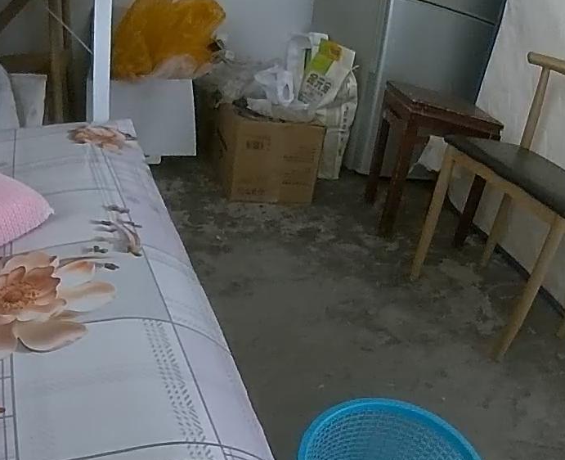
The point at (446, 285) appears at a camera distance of 139.4 cm.
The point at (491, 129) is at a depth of 141.3 cm.
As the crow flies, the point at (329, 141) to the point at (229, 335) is 105.1 cm.
